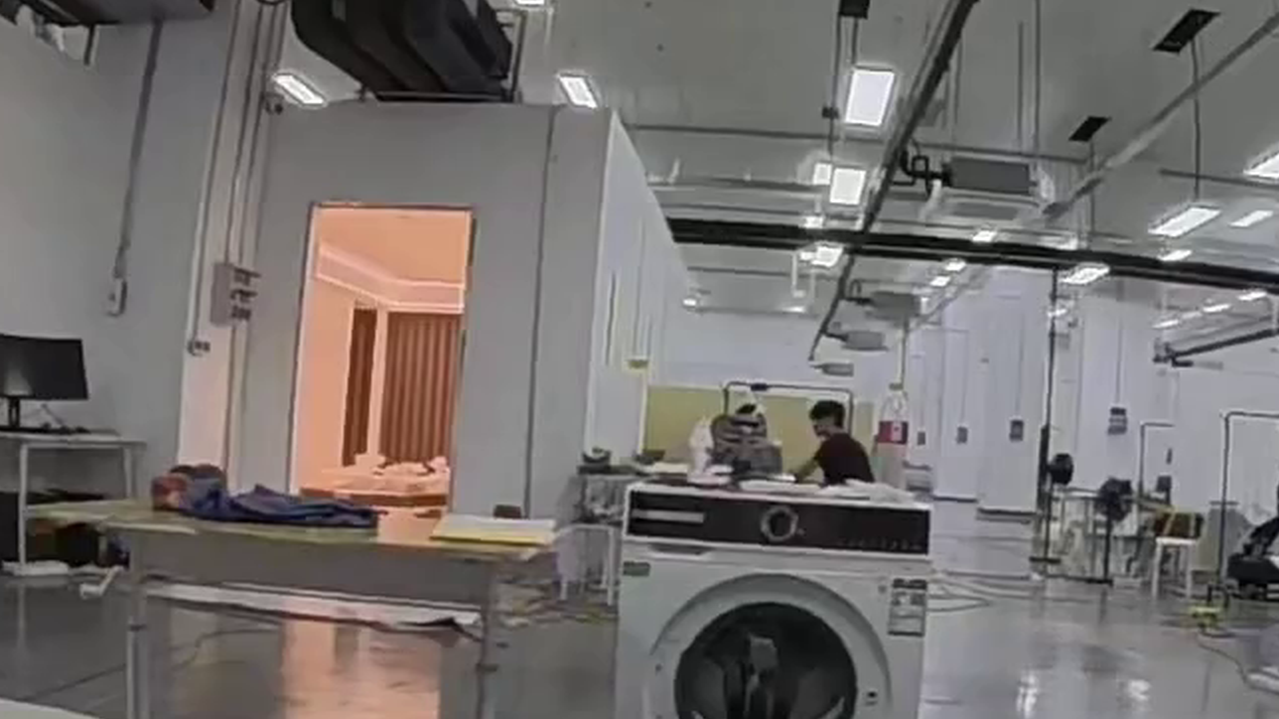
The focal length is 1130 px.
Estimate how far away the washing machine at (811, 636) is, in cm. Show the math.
Real span ≈ 57.8 cm
Edge pixels: (617, 631), (921, 639)
Apparent span = √((921 − 617)² + (639 − 631)²) = 304 px
Distance = focal length × real span / apparent span = 1130 × 57.8 / 304 = 214.8 cm
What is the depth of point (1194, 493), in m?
8.089
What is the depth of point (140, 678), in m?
2.109
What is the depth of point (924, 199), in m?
8.474
